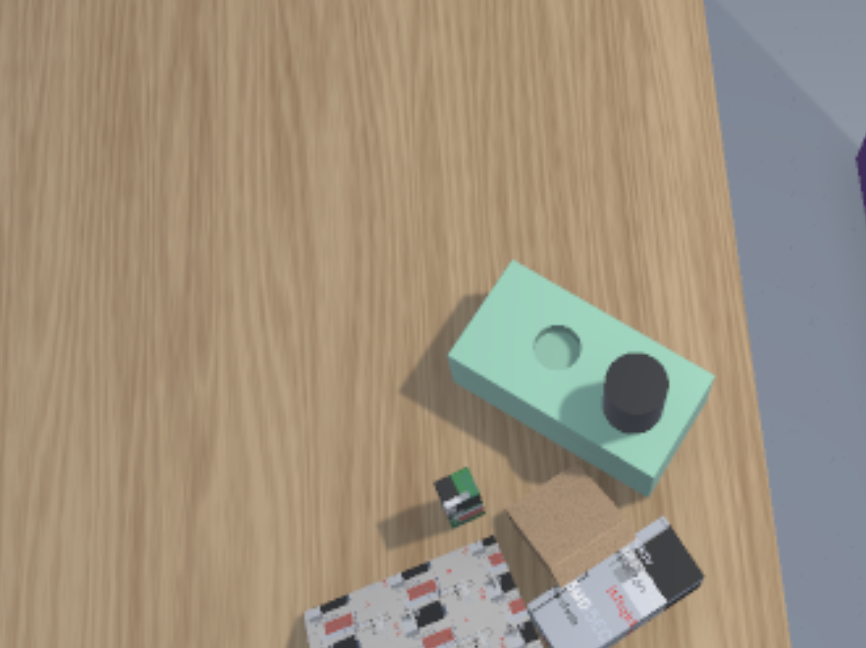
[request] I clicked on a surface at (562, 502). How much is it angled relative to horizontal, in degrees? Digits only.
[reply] 40
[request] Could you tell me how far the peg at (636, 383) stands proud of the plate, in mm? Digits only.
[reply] 54
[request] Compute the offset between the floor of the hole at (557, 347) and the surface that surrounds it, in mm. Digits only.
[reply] 14
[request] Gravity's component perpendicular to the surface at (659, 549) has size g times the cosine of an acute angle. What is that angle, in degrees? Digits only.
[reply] 0
